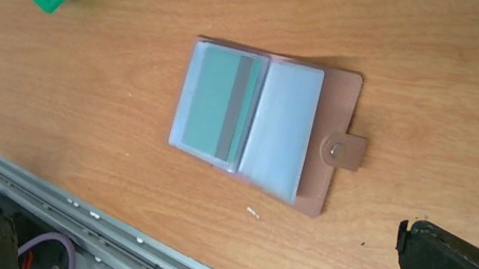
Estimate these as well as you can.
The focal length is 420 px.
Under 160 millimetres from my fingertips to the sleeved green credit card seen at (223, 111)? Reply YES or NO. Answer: NO.
